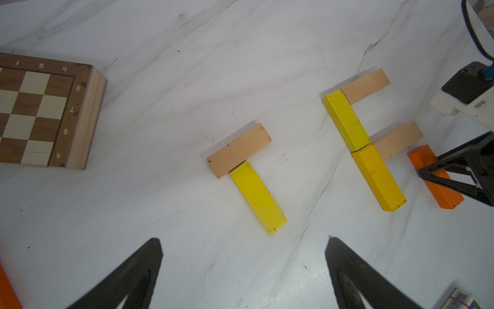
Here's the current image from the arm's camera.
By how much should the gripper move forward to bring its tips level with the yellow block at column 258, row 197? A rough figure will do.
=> 11cm.
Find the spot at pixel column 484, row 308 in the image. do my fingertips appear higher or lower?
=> Higher.
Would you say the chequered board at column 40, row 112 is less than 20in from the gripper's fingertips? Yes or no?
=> Yes.
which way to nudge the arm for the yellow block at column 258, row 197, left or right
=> Right.
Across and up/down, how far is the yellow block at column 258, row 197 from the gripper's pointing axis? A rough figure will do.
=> Right: 2cm, then down: 6cm.
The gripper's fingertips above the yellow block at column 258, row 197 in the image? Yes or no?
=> No.
